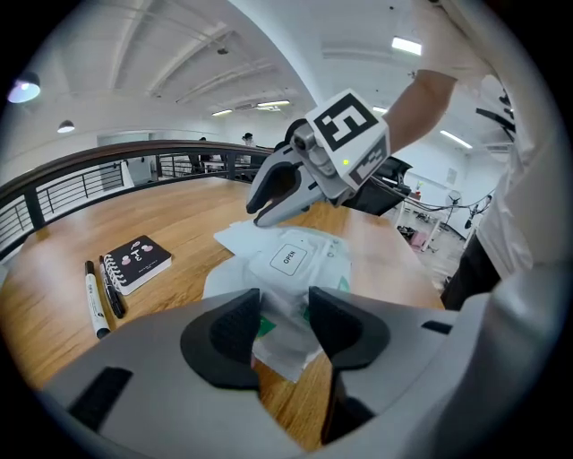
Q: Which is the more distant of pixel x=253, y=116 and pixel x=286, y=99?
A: Pixel x=253, y=116.
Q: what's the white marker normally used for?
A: writing or drawing
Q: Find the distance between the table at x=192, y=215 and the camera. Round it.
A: Approximately 29 cm.
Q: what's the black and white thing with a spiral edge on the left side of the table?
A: a small spiral notebook
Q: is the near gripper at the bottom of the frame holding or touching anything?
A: Its black-tipped jaws are open around part of a white plastic package, but I can't tell if they're touching it.
